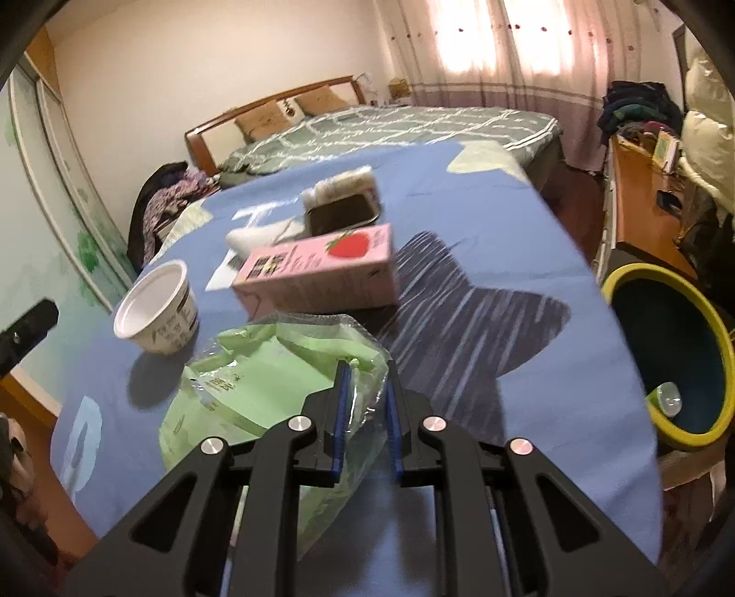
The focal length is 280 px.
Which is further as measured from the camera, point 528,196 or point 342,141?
point 342,141

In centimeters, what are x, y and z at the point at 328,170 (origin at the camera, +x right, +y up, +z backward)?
(-5.8, 21.1, -42.3)

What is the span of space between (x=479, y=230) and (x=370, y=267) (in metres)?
0.130

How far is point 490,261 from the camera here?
0.699 ft

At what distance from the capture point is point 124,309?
0.680 feet

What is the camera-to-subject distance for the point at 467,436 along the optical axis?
0.224 feet

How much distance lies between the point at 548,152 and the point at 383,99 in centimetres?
251.6

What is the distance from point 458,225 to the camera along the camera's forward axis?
0.256 metres

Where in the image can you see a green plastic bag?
[257,386]

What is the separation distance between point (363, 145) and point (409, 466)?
1.526 metres

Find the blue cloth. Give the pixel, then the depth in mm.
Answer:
(528, 230), 232 mm

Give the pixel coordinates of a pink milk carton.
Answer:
(322, 271)

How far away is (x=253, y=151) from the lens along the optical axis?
1807mm

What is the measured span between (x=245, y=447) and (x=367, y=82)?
3.618m

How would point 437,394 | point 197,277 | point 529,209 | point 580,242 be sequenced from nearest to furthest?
point 437,394 < point 529,209 < point 197,277 < point 580,242

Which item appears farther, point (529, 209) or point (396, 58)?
point (396, 58)

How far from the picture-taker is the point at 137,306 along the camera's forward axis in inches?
8.81

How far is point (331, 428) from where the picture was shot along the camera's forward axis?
76 mm

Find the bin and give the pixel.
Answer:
(630, 285)

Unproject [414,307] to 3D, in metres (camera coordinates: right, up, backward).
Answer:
(0.035, -0.005, -0.196)

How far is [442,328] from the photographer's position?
178mm
